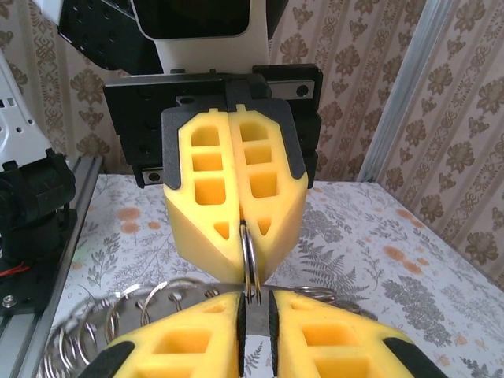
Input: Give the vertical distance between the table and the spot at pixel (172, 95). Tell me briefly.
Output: The spot at pixel (172, 95) is 12.0 inches above the table.
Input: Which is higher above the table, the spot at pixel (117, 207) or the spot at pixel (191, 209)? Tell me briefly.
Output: The one that's higher is the spot at pixel (191, 209).
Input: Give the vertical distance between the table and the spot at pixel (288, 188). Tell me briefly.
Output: Relative to the table, the height of the spot at pixel (288, 188) is 11.4 inches.
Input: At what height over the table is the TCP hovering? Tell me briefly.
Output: The fingertips are 10.4 inches off the table.
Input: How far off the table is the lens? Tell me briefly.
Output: The lens's height over the table is 13.4 inches.
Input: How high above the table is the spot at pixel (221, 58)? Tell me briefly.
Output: Measured up from the table, the spot at pixel (221, 58) is at 12.6 inches.
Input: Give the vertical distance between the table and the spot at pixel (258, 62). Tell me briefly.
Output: Relative to the table, the height of the spot at pixel (258, 62) is 12.6 inches.
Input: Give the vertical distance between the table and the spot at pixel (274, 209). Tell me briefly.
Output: The spot at pixel (274, 209) is 11.2 inches above the table.
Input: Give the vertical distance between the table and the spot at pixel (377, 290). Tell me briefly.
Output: The spot at pixel (377, 290) is 0.0 inches above the table.
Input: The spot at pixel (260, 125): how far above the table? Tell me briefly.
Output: Relative to the table, the height of the spot at pixel (260, 125) is 12.0 inches.
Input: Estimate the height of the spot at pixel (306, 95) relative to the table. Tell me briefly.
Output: Measured up from the table, the spot at pixel (306, 95) is at 12.2 inches.
